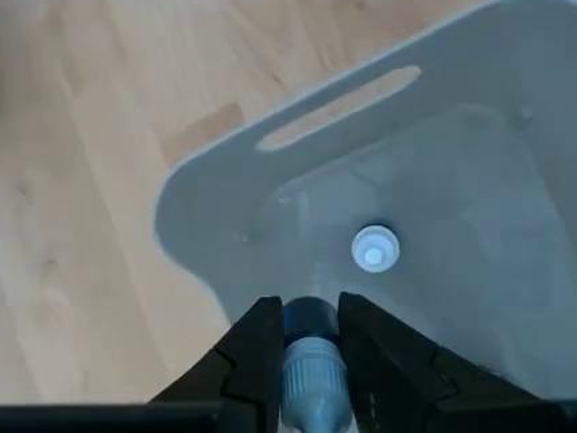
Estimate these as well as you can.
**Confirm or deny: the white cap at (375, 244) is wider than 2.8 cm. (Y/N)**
N.

